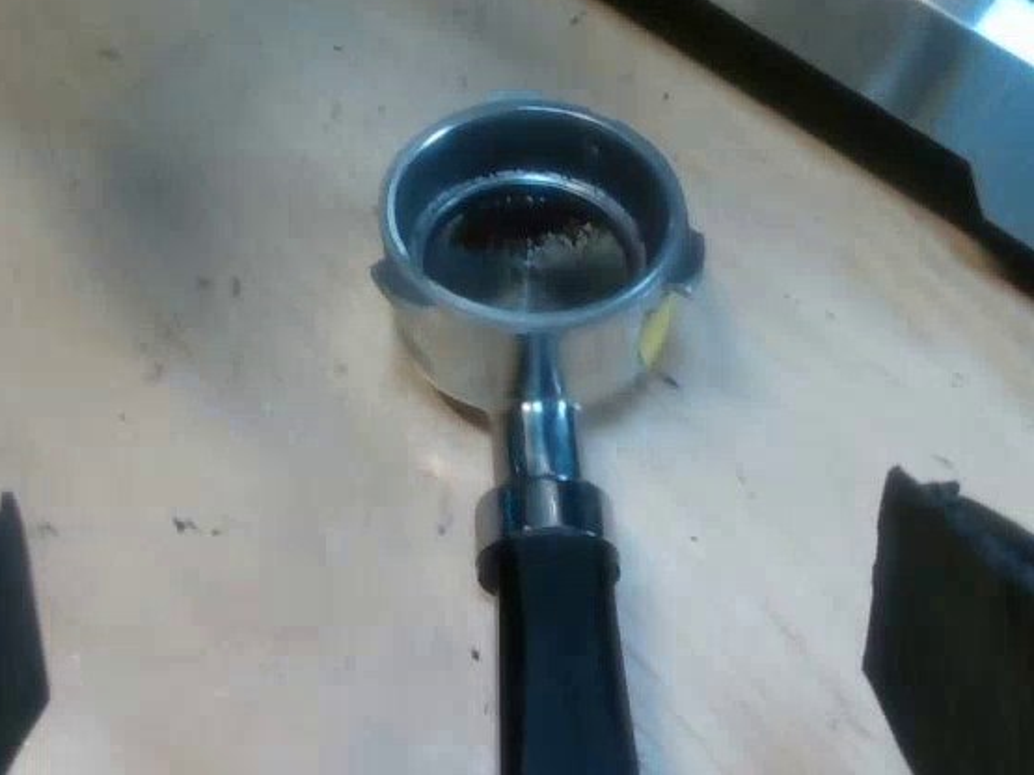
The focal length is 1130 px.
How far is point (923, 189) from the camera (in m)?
0.277
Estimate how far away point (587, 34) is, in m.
0.301
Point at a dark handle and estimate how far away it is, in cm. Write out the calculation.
Pixel: (563, 692)
Edge pixels: (500, 662), (618, 650)
Size in pixels = sqrt((618 - 500)**2 + (662 - 650)**2) = 119 px
True size ~ 2.0 cm
Distance from the camera = focal length * true size / size in pixels = 1130 * 2.0 / 119 = 19.0 cm
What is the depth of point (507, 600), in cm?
19.5
